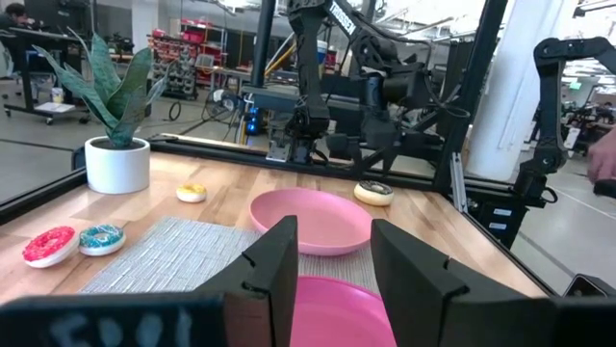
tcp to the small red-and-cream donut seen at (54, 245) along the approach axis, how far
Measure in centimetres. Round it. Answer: 16
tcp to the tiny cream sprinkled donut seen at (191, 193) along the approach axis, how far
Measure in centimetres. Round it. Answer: 35
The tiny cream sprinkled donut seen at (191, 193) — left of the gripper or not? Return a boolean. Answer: True
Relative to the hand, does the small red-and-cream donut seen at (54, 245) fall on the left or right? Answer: left
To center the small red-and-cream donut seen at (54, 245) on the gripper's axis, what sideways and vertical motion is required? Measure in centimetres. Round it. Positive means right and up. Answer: -26, -11
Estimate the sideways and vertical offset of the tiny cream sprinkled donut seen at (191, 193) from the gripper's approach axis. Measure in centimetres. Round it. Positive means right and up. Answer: -20, -13
